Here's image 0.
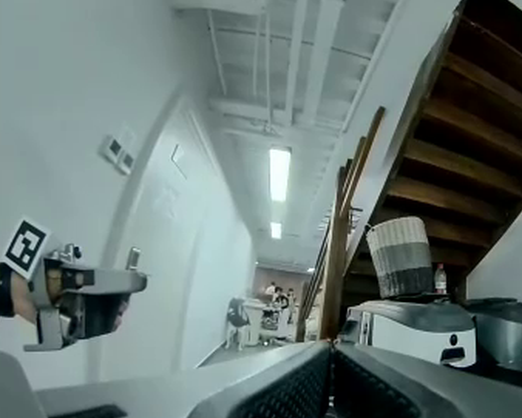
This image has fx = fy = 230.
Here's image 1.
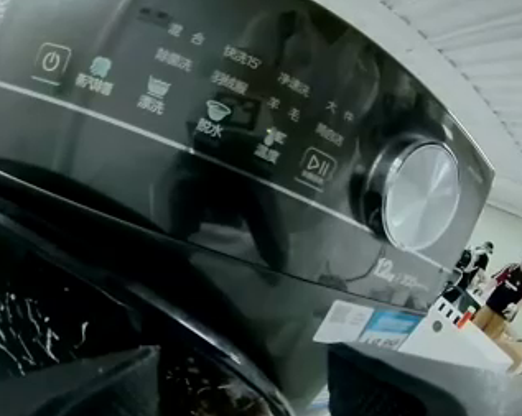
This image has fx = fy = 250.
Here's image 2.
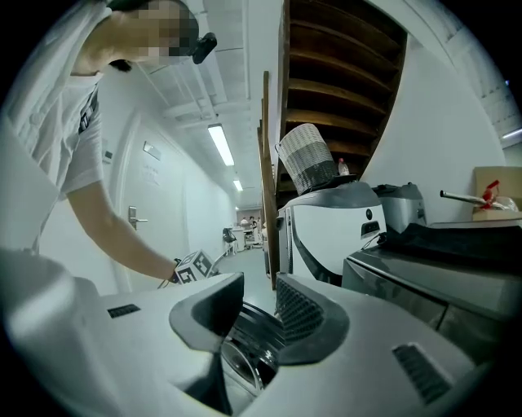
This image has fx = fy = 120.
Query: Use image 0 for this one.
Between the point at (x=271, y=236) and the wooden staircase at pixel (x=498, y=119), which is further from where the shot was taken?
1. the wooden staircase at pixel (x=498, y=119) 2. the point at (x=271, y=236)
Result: 2
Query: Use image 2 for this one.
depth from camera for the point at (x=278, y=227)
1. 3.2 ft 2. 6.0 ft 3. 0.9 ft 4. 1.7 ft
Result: 1
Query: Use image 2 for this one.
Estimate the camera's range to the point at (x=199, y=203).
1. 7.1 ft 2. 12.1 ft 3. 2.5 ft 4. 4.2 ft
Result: 1
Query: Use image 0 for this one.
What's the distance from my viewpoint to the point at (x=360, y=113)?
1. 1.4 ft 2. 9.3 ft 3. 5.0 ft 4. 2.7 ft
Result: 3
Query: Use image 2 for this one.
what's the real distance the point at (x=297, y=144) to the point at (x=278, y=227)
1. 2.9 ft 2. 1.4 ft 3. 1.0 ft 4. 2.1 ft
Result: 4
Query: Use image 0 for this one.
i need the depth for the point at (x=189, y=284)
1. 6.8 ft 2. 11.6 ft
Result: 1
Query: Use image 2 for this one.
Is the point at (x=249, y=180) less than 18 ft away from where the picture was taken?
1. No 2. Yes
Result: 2
